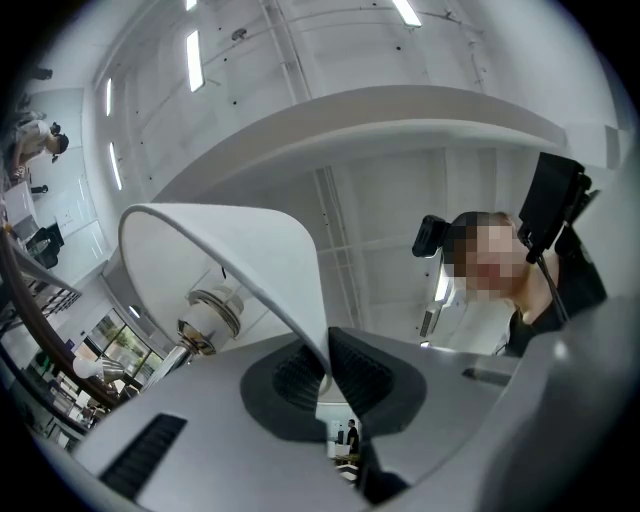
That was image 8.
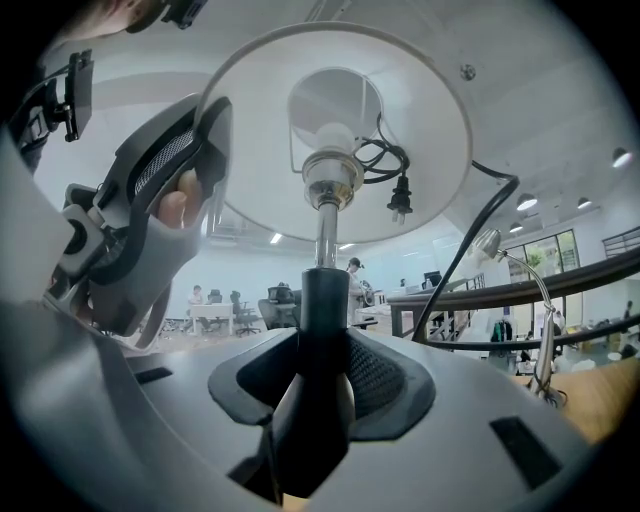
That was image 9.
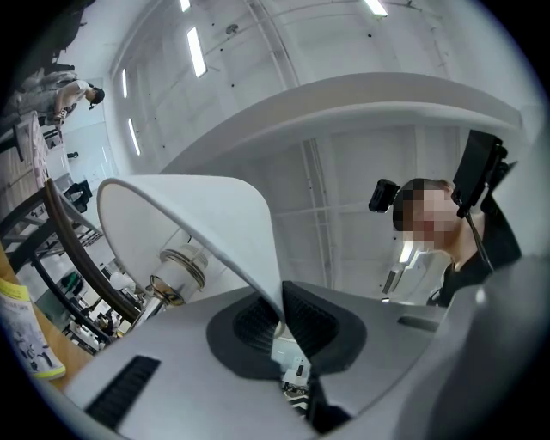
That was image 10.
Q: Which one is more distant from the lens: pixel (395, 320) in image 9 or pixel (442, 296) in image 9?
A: pixel (395, 320) in image 9
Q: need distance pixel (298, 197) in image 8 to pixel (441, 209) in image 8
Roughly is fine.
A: 7 ft
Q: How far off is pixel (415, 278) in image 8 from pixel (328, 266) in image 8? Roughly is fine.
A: 5 ft
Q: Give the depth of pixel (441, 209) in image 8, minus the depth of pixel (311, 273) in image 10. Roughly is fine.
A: -5 ft
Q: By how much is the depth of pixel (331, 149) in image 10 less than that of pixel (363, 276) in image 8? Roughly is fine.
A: 3 ft
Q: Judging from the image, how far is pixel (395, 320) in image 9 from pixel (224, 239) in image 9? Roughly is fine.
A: 20 ft
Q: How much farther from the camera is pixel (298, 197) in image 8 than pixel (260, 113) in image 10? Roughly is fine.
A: 4 ft
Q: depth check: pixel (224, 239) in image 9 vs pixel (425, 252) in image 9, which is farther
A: pixel (224, 239) in image 9
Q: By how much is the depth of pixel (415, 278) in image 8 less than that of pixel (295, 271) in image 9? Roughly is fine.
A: 11 ft
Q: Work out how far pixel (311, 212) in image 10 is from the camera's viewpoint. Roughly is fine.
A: 8 ft
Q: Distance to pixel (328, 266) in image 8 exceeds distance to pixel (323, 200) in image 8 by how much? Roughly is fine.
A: 2 ft
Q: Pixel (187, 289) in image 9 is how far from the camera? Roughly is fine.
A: 13 ft
